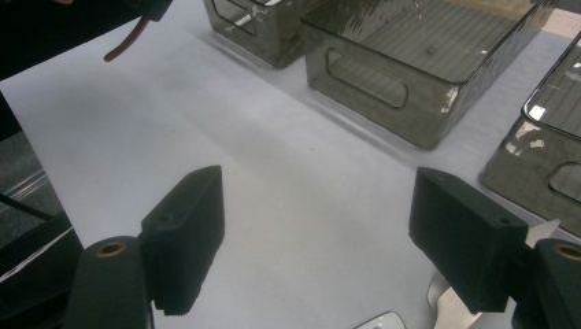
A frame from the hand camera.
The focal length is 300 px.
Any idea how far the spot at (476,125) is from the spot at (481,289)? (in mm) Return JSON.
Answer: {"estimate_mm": 247}
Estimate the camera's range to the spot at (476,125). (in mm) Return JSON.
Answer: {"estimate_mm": 273}
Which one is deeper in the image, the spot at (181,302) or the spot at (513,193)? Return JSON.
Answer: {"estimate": "spot at (513,193)"}
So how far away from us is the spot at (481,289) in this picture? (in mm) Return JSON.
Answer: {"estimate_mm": 71}
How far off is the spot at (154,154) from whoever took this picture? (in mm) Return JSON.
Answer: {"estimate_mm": 299}
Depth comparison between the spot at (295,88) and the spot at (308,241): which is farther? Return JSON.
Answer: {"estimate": "spot at (295,88)"}
